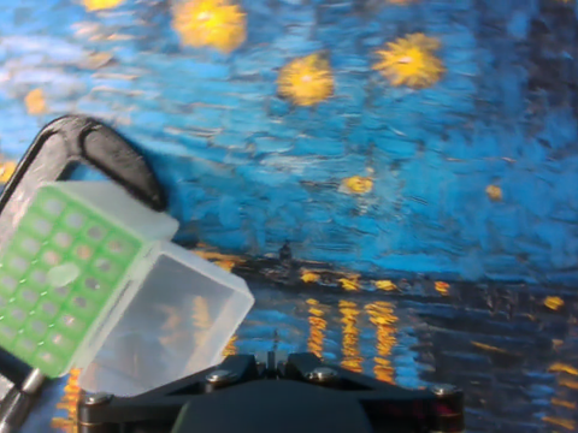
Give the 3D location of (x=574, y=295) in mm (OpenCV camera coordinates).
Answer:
(269, 74, 519)

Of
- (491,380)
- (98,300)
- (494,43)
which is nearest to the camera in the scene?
(98,300)

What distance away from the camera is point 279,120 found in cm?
51.2

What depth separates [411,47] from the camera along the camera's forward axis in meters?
0.499

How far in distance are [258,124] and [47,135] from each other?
201 mm

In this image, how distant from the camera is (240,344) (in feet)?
1.765

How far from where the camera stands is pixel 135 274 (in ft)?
1.312

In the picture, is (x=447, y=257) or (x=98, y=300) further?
(x=447, y=257)

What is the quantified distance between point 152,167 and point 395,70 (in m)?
0.245

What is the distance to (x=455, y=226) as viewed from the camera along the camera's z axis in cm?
51.7

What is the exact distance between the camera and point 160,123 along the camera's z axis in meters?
0.517

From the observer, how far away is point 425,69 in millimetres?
501

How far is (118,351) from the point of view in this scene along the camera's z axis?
21.27 inches

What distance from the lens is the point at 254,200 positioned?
0.522 metres

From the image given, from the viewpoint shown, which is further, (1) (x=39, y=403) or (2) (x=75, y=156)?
(1) (x=39, y=403)

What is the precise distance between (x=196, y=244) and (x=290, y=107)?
16.0cm

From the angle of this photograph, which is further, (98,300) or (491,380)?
(491,380)

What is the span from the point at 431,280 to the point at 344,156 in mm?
145

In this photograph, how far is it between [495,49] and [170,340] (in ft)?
1.348

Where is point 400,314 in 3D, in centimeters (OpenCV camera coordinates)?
(10.7, 9.5, 52.8)

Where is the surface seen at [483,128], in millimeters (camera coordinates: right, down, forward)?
(179, -82, 505)

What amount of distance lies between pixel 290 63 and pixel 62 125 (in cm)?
22.3

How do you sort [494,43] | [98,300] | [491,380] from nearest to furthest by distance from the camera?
[98,300], [494,43], [491,380]
